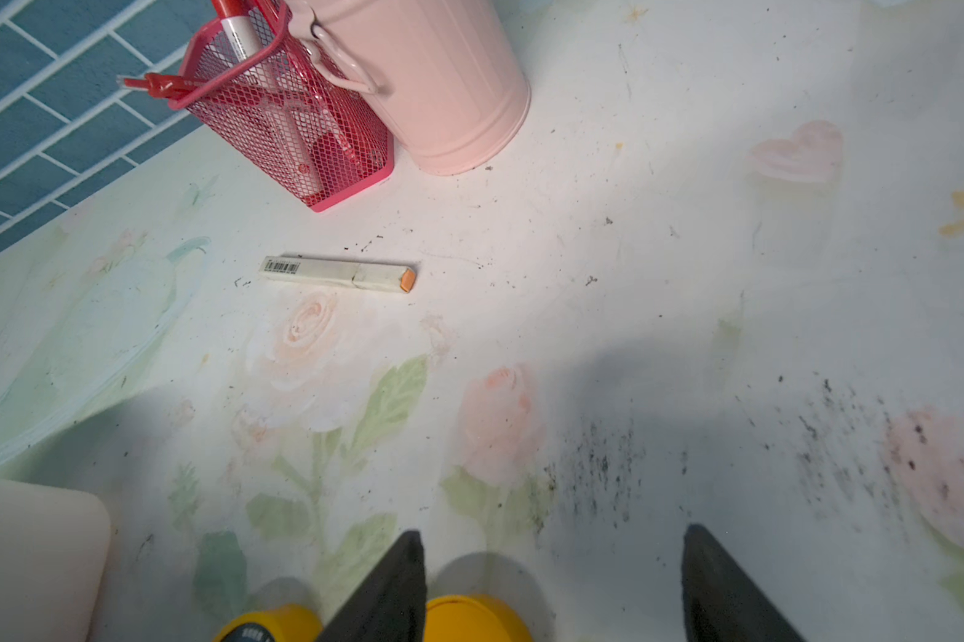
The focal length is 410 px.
To line the yellow sealing tape spool at pixel [262, 636] up vertically with the plain yellow spool at pixel [472, 625] in the picture, must the yellow sealing tape spool at pixel [262, 636] slide to the right? Yes
A vertical partition drawn in the image halfway between the plain yellow spool at pixel [472, 625] and the yellow sealing tape spool at pixel [262, 636] splits the picture in two. Which part holds the yellow sealing tape spool at pixel [262, 636]: left or right? Left
